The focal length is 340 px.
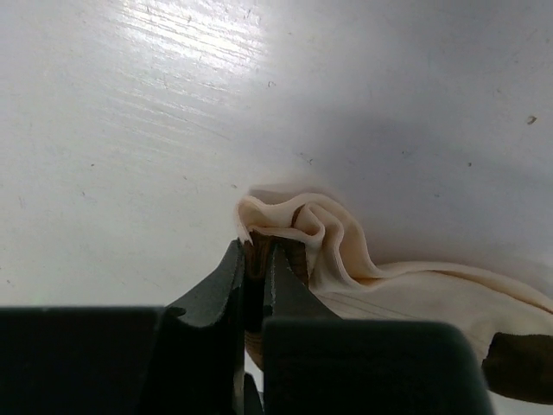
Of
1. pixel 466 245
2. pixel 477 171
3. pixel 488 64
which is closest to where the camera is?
pixel 488 64

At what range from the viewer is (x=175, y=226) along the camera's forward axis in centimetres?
17.1

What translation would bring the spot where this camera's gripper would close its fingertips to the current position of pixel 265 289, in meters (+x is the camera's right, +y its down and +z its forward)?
(0.003, 0.004, -0.055)

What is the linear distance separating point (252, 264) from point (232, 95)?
61mm

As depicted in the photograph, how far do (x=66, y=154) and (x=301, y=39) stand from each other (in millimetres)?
115

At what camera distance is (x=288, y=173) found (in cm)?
14.0

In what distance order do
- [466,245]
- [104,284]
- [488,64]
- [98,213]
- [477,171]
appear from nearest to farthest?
[488,64], [477,171], [466,245], [98,213], [104,284]

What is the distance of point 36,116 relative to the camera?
5.45 inches

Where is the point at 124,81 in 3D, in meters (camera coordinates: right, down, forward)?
(-0.055, -0.047, 0.123)

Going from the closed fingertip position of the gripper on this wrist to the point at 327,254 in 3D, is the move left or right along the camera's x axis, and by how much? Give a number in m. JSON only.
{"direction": "right", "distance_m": 0.031}

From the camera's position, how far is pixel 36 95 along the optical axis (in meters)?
0.13

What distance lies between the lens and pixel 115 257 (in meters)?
0.20

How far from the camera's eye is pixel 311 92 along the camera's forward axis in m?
0.12

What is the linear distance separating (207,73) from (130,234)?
0.10 metres

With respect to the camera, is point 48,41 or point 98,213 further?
point 98,213

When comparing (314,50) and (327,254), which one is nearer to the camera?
(314,50)

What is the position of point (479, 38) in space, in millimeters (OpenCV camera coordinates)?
(60, -51, 99)

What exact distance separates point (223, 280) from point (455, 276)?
121 millimetres

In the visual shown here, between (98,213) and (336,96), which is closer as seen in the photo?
(336,96)

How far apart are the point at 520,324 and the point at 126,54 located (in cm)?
21.7

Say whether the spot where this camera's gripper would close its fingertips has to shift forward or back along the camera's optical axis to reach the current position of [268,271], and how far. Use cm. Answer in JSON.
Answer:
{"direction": "back", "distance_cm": 4.3}

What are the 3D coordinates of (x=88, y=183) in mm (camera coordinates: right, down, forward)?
(-89, -12, 160)

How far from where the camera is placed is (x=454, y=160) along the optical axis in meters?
0.13

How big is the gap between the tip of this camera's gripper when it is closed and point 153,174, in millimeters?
59

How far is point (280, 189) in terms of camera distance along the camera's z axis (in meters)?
0.15

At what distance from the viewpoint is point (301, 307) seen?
0.259ft

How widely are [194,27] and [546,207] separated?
5.85 inches
